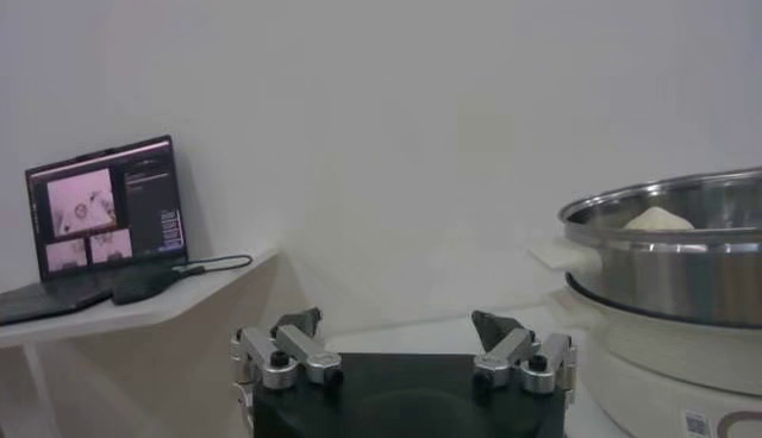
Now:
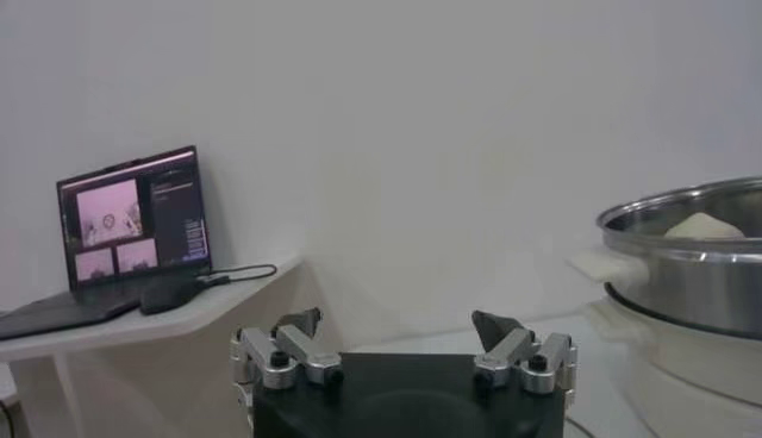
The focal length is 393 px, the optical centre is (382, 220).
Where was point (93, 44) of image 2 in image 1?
[62, 28]
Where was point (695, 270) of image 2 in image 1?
[645, 260]
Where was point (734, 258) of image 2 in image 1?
[678, 249]
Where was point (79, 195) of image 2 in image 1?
[49, 184]
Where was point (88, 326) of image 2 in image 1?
[59, 317]
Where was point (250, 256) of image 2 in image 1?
[226, 247]
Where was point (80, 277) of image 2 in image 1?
[51, 268]
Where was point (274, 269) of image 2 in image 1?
[250, 260]
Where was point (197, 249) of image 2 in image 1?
[172, 239]
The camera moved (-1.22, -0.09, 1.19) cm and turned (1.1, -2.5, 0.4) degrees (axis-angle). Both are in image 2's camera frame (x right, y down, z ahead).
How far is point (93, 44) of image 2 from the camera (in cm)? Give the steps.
Same point in image 1: (62, 28)
Lens distortion: small
Corrected for the turn = (62, 28) rotated by (-1.1, 2.5, -0.4) degrees = (91, 46)
Disparity in x = 91 - 93 = -2 px, too small to triangulate
Depth by eye ≈ 84.5 cm
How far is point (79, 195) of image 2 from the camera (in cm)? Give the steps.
Same point in image 1: (49, 184)
Lens distortion: small
Corrected for the turn = (49, 184) rotated by (-1.1, 2.5, -0.4) degrees = (78, 195)
Disparity in x = 78 - 79 = -1 px, too small to triangulate
Depth by eye ≈ 85.9 cm
